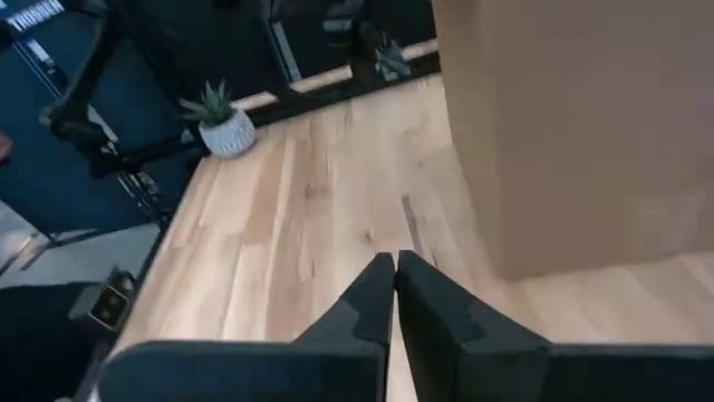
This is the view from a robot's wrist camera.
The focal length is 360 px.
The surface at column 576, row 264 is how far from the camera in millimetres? Approx. 318 mm.
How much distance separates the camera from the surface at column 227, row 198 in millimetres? Approx. 585 mm.
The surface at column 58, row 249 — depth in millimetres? Approx. 2086 mm.
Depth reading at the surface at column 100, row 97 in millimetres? Approx. 723 mm.
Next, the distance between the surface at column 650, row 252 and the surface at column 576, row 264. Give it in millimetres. Approx. 59 mm.
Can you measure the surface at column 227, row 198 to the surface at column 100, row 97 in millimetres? Approx. 393 mm.
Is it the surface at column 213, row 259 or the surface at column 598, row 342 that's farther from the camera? The surface at column 213, row 259.
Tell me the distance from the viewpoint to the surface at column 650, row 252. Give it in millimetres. Approx. 304 mm.
